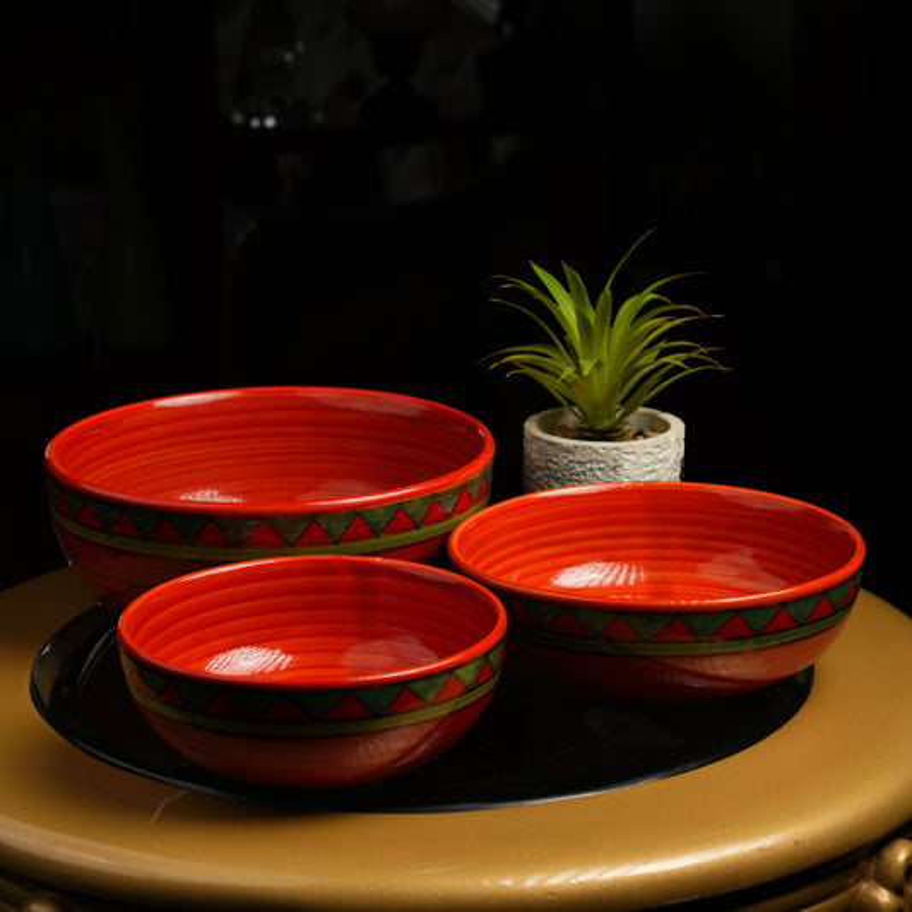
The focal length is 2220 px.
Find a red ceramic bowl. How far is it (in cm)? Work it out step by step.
Location: (260, 483)
Opposite edges: (52, 503), (490, 459)
Span in pixels = sqrt((490 - 52)^2 + (503 - 459)^2) = 440 px
Actual span ≈ 22.5 cm
Depth = focal length * actual span / span in pixels = 2220 * 22.5 / 440 = 113.5 cm
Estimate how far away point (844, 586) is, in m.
0.97
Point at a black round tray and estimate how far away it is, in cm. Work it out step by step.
Location: (469, 772)
Opposite edges: (38, 710), (770, 731)
Span in pixels = sqrt((770 - 38)^2 + (731 - 710)^2) = 732 px
Actual span ≈ 32.4 cm
Depth = focal length * actual span / span in pixels = 2220 * 32.4 / 732 = 98.3 cm
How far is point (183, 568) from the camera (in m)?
1.00
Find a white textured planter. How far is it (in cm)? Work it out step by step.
Location: (601, 454)
Opposite edges: (524, 457), (683, 447)
Span in pixels = sqrt((683 - 524)^2 + (457 - 447)^2) = 159 px
Actual span ≈ 8.1 cm
Depth = focal length * actual span / span in pixels = 2220 * 8.1 / 159 = 113.1 cm
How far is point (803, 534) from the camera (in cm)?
106.0
